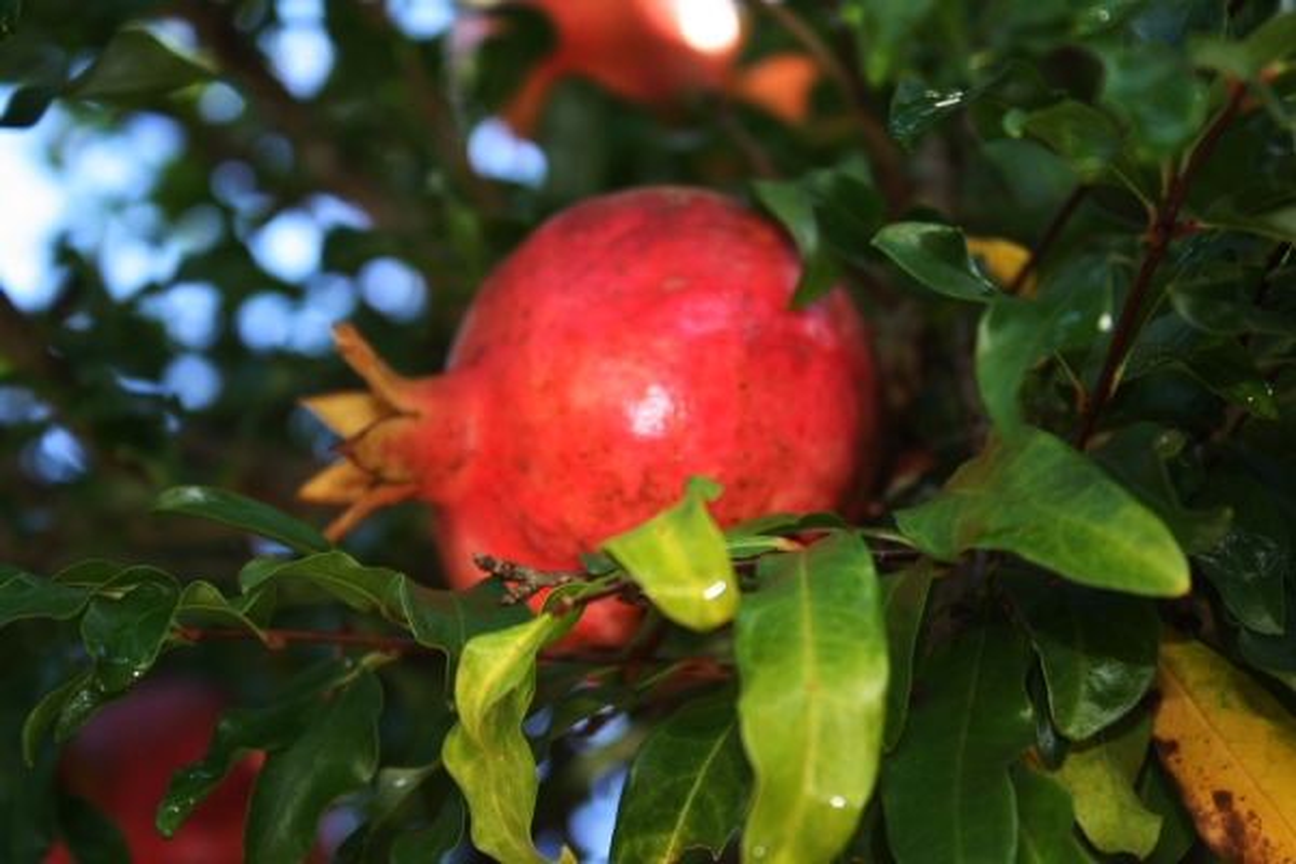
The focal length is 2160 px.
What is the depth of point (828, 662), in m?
0.32
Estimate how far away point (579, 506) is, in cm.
44.6
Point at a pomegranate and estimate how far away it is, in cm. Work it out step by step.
Position in the image: (616, 394)
Edge pixels: (301, 493), (862, 325)
Apparent size = sqrt((862 - 301)**2 + (493 - 325)**2) = 586 px
Real size ~ 12.4 cm
Depth = focal length * real size / apparent size = 2160 * 12.4 / 586 = 45.7 cm
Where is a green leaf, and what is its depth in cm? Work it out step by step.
Position in the image: (1050, 517)
Edge pixels: (897, 513), (1182, 554)
Apparent size = sqrt((1182 - 897)**2 + (554 - 513)**2) = 288 px
Real size ~ 4.5 cm
Depth = focal length * real size / apparent size = 2160 * 4.5 / 288 = 33.8 cm
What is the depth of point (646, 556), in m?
0.33
